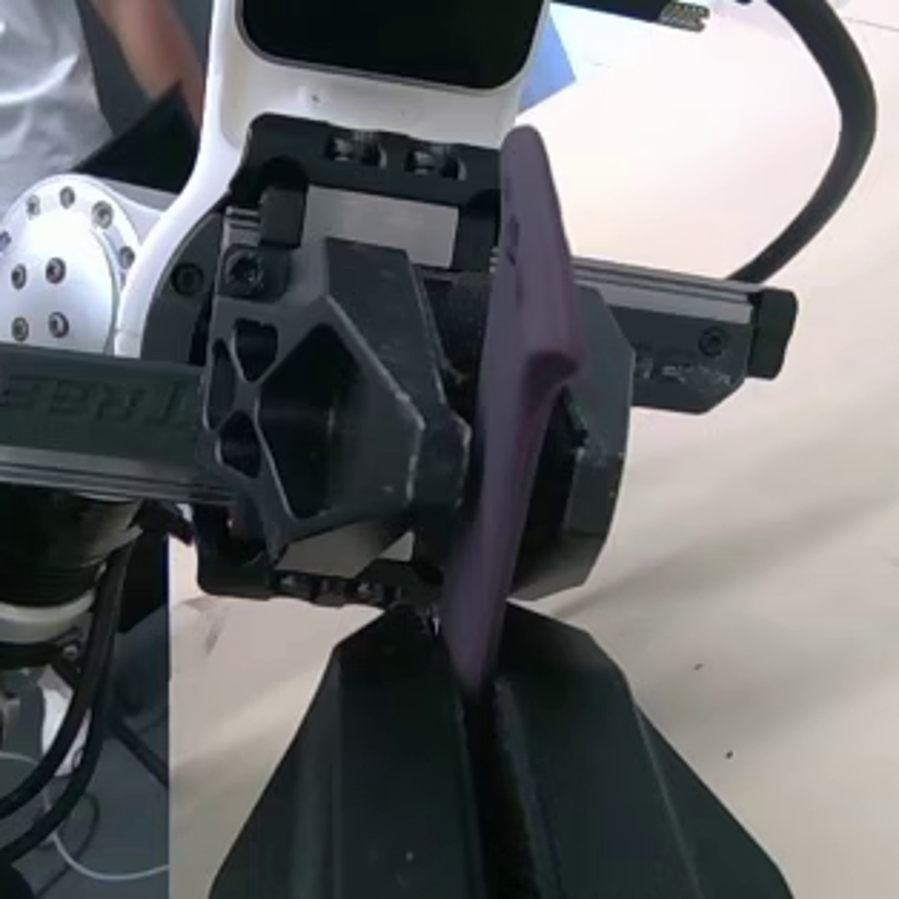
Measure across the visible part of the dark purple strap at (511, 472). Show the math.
Actual size ≈ 3.6 cm
Edges: (483, 684), (552, 179)
Size in the image = sqrt((552 - 483)^2 + (684 - 179)^2) = 510 px
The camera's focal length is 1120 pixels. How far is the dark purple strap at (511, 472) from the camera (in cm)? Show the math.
Depth = focal length * actual size / size in the image = 1120 * 3.6 / 510 = 7.9 cm
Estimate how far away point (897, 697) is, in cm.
25.0
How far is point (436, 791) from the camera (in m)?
0.068
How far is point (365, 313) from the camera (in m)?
0.098
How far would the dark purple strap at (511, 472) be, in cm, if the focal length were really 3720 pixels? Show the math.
Depth = focal length * actual size / size in the image = 3720 * 3.6 / 510 = 26.3 cm
